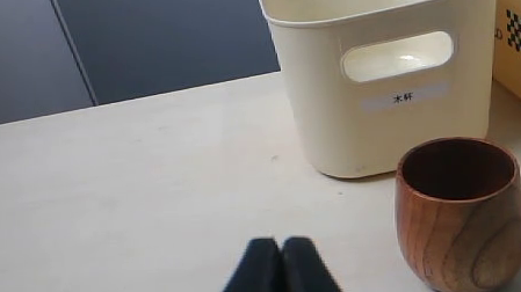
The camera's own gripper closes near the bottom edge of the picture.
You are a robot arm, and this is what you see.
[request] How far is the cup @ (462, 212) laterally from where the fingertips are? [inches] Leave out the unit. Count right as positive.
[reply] +4.1
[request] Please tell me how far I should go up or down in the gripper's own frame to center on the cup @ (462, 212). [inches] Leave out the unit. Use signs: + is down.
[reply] +3.3
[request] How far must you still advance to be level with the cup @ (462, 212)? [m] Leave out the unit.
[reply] 0.181
